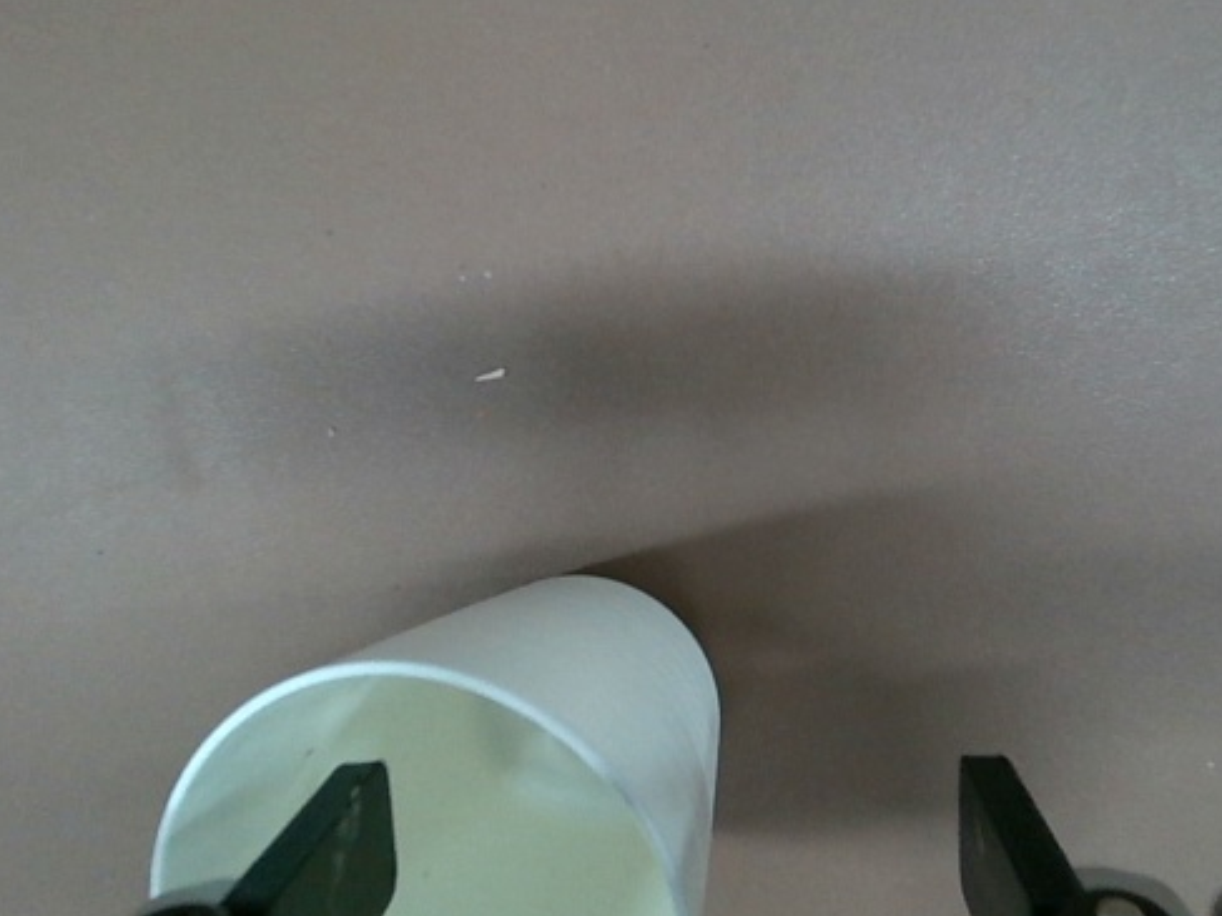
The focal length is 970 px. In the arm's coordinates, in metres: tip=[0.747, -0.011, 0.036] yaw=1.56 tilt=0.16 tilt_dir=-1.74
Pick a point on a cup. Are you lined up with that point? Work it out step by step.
Cup: pixel (513, 854)
Going straight down, the gripper lands at: (696, 729)
Offset right in the image ~ -0.038 m
Offset up in the image ~ -0.028 m
Image right, in the arm's axes = (cos(yaw), sin(yaw)) = (cos(1.56), sin(1.56)) = (0.011, 1.000)
Image up, in the arm's axes = (-sin(yaw), cos(yaw)) = (-1.000, 0.011)
Move = offset right * image right + offset up * image up = -0.038 * (0.011, 1.000) + (-0.028) * (-1.000, 0.011) = (0.028, -0.038) m
New position = tip + move = (0.747, -0.011) + (0.028, -0.038) = (0.775, -0.049) m
Length of the move = sqrt(0.028**2 + (-0.038)**2) = 0.047 m
Lined up (within 0.02 m)? 0.047 >= 0.02, so no
